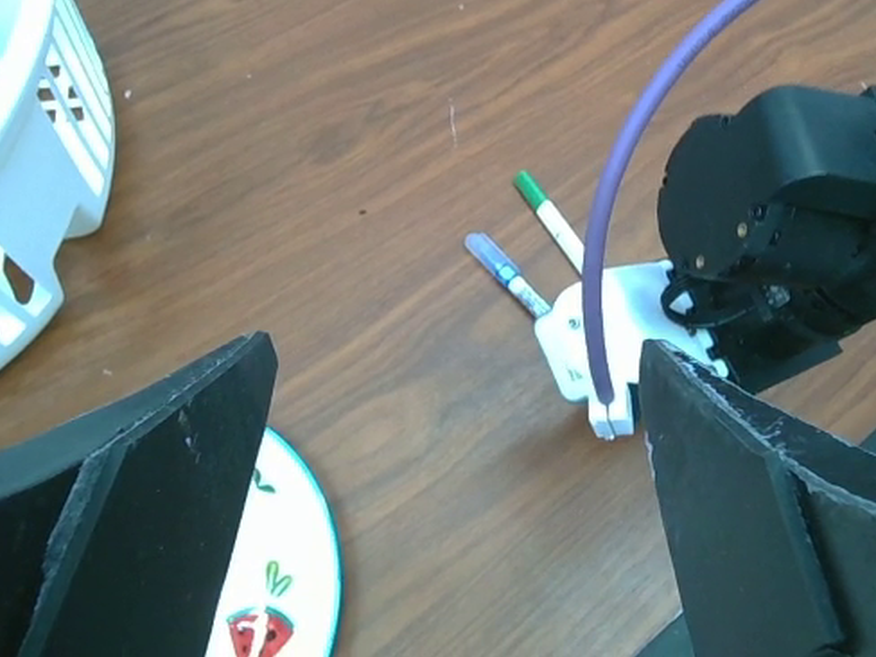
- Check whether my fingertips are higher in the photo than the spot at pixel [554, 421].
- Yes.
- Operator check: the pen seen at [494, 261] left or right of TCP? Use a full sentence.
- Measured against the claw, the pen seen at [494, 261] lies right.
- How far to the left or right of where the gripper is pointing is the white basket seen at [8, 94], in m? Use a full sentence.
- In the left-right direction, the white basket seen at [8, 94] is displaced from the claw by 0.212 metres to the left.
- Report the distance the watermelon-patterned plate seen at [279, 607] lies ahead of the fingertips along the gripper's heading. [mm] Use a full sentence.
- Counting only the direction the gripper points, the watermelon-patterned plate seen at [279, 607] is ahead of the jaw tips by 13 millimetres.
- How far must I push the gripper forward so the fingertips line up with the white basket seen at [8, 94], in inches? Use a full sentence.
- In the pointing direction, the distance still to close between the jaws and the white basket seen at [8, 94] is 7.1 inches.
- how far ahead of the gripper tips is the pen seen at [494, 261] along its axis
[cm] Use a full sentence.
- Ignoring sideways offset, the pen seen at [494, 261] is ahead of the fingertips along the tool axis by 20.9 centimetres.
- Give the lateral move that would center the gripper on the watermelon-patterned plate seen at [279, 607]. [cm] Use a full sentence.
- The lateral offset of the watermelon-patterned plate seen at [279, 607] from the gripper fingertips is 9.9 centimetres to the left.
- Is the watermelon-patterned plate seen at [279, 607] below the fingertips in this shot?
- Yes.
